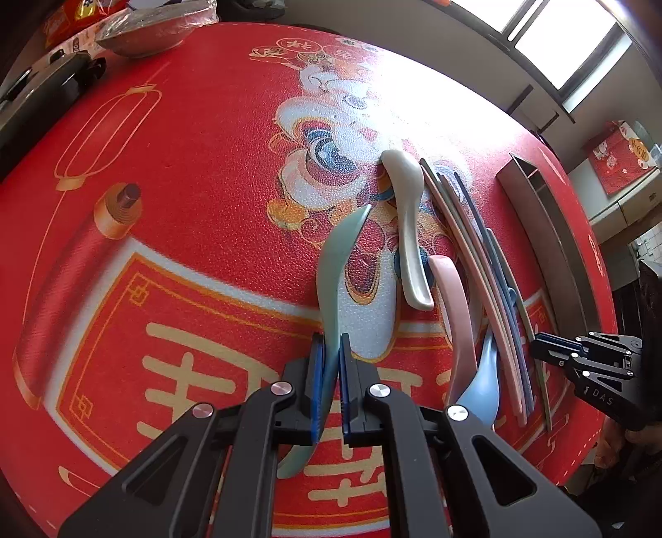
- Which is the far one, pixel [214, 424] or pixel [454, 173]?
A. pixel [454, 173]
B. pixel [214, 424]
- A
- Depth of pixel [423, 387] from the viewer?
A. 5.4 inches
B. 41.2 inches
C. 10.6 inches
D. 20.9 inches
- A
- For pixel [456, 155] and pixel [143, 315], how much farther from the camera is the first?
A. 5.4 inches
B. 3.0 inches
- A
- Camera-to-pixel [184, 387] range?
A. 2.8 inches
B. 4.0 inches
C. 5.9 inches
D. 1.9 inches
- B
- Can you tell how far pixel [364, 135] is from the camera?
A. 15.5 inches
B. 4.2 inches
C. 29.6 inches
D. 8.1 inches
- D
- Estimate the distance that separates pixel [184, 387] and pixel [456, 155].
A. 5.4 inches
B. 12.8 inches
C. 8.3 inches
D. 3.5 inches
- B
